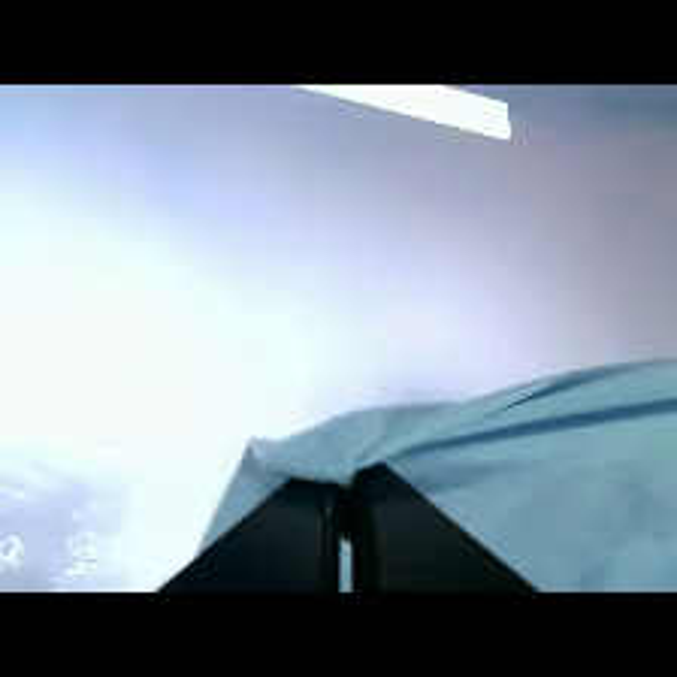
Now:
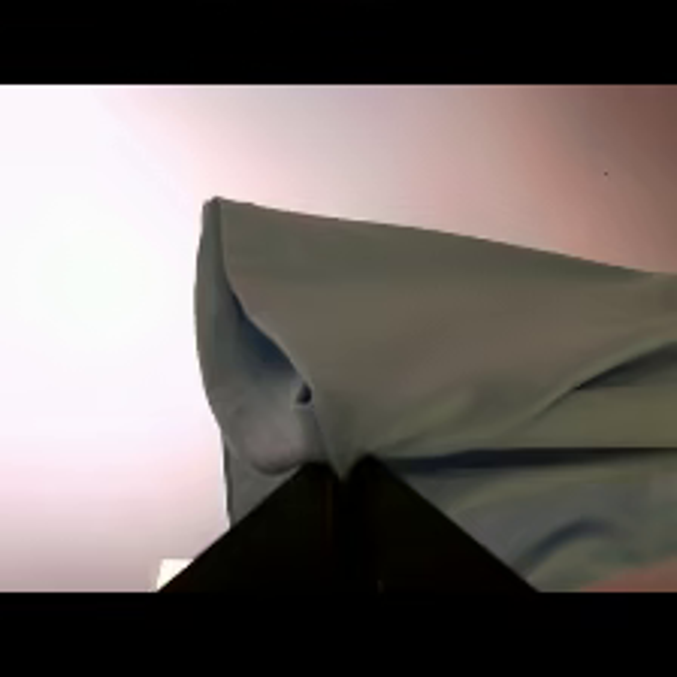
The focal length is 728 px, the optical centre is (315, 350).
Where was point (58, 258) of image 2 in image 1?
[24, 315]
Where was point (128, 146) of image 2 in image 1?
[70, 243]
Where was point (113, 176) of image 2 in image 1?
[60, 262]
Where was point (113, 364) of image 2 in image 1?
[66, 384]
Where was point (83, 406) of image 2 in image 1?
[45, 414]
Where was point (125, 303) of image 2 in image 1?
[73, 342]
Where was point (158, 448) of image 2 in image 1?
[104, 444]
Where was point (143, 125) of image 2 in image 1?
[80, 230]
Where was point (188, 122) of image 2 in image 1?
[112, 226]
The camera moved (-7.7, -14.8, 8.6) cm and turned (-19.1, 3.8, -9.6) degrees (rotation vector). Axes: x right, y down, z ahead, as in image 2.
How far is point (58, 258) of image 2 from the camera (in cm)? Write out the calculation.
In image 1: (24, 315)
Lens distortion: small
Without the rotation = (24, 315) rotated by (19.1, -3.8, 9.6) degrees = (-30, -7)
Disparity in y = -7 − 258 = -265 px
Pixels from centre = -7 − 350 = -357 px
Depth = (focal length × move down − pixels from centre × move ahead) ÷ disparity = (728 × (-14.8) − (-357) × 8.6) ÷ (-265) = (-10774.4 − (-3070.2)) ÷ (-265) = -7704.2 ÷ (-265) = 29.1 cm
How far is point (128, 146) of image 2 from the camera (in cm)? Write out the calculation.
In image 1: (70, 243)
Lens distortion: small
Without the rotation = (70, 243) rotated by (19.1, -3.8, 9.6) degrees = (27, -87)
Disparity in y = -87 − 146 = -233 px
Pixels from centre = -87 − 350 = -437 px
Depth = (focal length × move down − pixels from centre × move ahead) ÷ disparity = (728 × (-14.8) − (-437) × 8.6) ÷ (-233) = (-10774.4 − (-3758.2)) ÷ (-233) = -7016.2 ÷ (-233) = 30.1 cm
